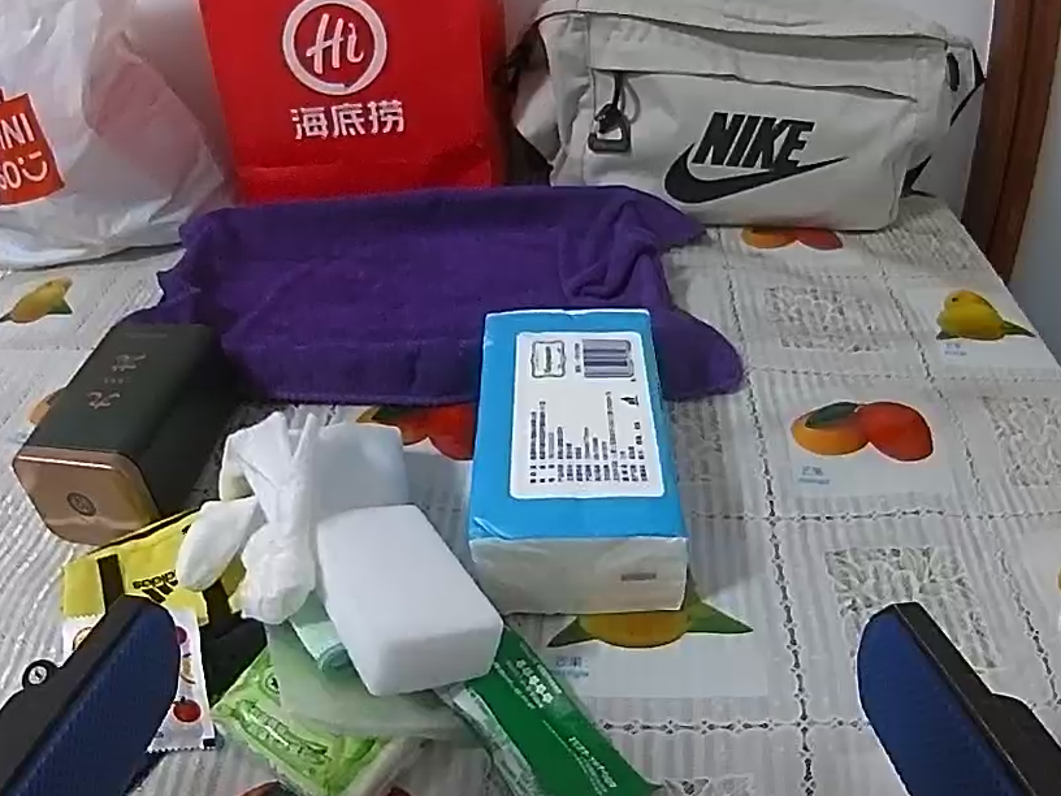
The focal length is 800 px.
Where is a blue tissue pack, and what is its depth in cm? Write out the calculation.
Location: (571, 497)
Edges: (472, 462), (674, 462)
Size in pixels = 674 − 472 = 202 px
Physical size ≈ 8.7 cm
Distance from the camera = focal length × physical size ÷ size in pixels = 800 × 8.7 ÷ 202 = 34.5 cm
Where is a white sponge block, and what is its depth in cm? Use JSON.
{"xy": [412, 619], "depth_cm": 28.0}
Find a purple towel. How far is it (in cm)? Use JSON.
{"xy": [362, 297], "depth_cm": 55.9}
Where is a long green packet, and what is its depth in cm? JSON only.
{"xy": [571, 784], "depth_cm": 26.4}
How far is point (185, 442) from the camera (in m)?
0.405
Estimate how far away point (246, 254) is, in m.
0.604
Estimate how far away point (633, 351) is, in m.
0.399
